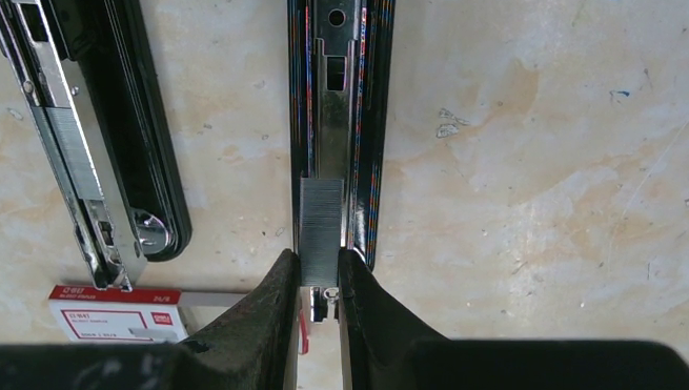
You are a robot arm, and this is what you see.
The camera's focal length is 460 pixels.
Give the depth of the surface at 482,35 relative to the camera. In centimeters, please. I'd say 14.4cm.
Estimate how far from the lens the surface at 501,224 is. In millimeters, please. The camera is 193mm from the surface at 501,224.
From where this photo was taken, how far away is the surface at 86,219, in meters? 0.165m, roughly.
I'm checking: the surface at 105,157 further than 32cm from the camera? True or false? false
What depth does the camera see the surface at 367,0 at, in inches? 4.6in or so.
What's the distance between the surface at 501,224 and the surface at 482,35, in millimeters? It's about 82mm.
